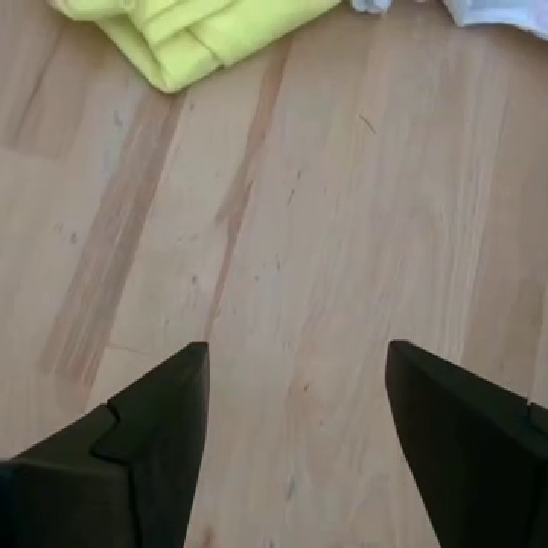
Input: Which way should the yellow cloth seen at (180,38) slide to get farther from the centre of the photo, left or right?
Output: left
Input: If you guide a person sharing the camera's view toward the yellow cloth seen at (180,38) by clock directions, with 12 straight ahead, is it closer to 3 o'clock or 9 o'clock?
Output: 9 o'clock
